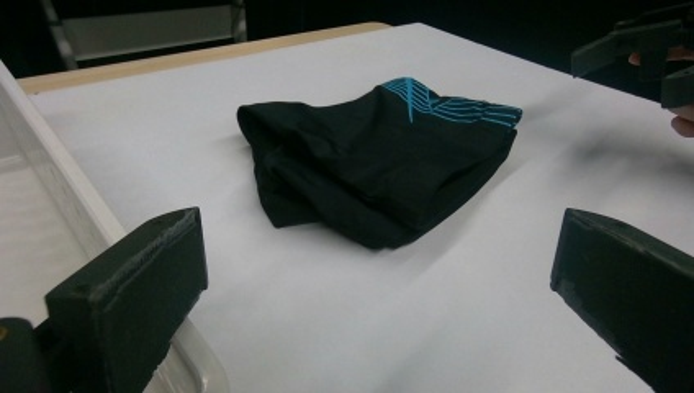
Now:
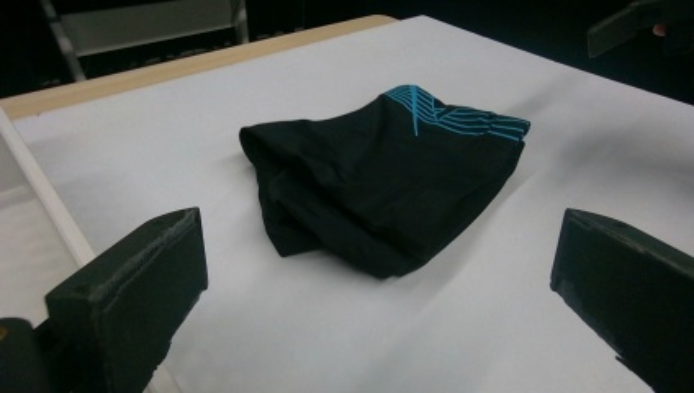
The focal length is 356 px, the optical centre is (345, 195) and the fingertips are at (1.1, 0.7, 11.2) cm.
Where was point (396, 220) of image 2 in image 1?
[391, 190]
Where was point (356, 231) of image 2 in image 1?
[350, 201]
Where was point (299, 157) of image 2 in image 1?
[296, 132]
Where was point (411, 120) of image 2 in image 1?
[406, 109]
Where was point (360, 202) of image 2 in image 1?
[356, 173]
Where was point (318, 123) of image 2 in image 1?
[315, 108]
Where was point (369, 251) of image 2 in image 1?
[363, 221]
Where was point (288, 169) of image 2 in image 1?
[285, 145]
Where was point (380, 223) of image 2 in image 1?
[375, 193]
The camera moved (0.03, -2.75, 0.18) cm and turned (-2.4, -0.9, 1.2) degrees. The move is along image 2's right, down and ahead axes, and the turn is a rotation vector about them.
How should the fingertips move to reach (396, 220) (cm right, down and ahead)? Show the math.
Match in image 1: (391, 190)
Lens distortion: small
Without the rotation = (391, 190) rotated by (2.4, 0.9, -1.2) degrees = (397, 174)
Disparity in y = 174 − 220 = -46 px
Pixels from centre = 174 − 195 = -21 px
Depth = (focal length × move down − pixels from centre × move ahead) ÷ disparity = (356 × (-2.75) − (-21) × 0.18) ÷ (-46) = (-979 − (-3.78)) ÷ (-46) = -975.22 ÷ (-46) = 21.2 cm
Right of the camera = (x − centre x) × depth ÷ focal length = (396 − 345) × 21.2 ÷ 356 = 3.0 cm
Down from the camera = (y − centre y) × depth ÷ focal length = (220 − 195) × 21.2 ÷ 356 = 1.5 cm
From the fingertips = (right, down, depth) − fingertips = (3.0, 1.5, 21.2) − (1.1, 0.7, 11.2) = (1.9, 0.8, 10.0) cm
Between the fingers? no
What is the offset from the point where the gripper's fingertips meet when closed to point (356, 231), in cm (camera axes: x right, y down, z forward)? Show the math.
Match in image 1: (350, 201)
Lens distortion: small
Without the rotation = (350, 201) rotated by (2.4, 0.9, -1.2) degrees = (356, 186)
Disparity in y = 186 − 231 = -45 px
Pixels from centre = 186 − 195 = -9 px
Depth = (focal length × move down − pixels from centre × move ahead) ÷ disparity = (356 × (-2.75) − (-9) × 0.18) ÷ (-45) = (-979 − (-1.62)) ÷ (-45) = -977.38 ÷ (-45) = 21.7 cm
Right of the camera = (x − centre x) × depth ÷ focal length = (356 − 345) × 21.7 ÷ 356 = 0.7 cm
Down from the camera = (y − centre y) × depth ÷ focal length = (231 − 195) × 21.7 ÷ 356 = 2.2 cm
From the fingertips = (right, down, depth) − fingertips = (0.7, 2.2, 21.7) − (1.1, 0.7, 11.2) = (-0.4, 1.5, 10.5) cm
Between the fingers? no
